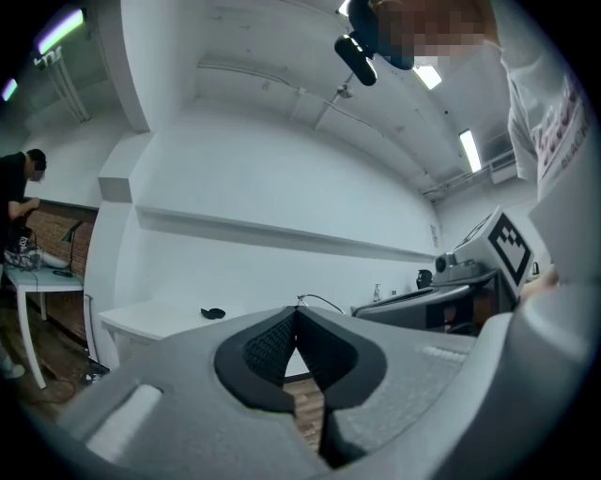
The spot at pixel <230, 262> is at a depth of 1.09 metres.
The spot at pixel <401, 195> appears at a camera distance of 2.25 metres.
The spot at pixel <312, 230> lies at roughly 1.28 metres from the camera.
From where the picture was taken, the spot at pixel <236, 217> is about 1.04 metres away.
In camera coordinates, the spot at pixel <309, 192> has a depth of 1.38 metres.
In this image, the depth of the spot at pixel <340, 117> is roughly 1.59 metres.
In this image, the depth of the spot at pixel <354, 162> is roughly 1.86 metres.
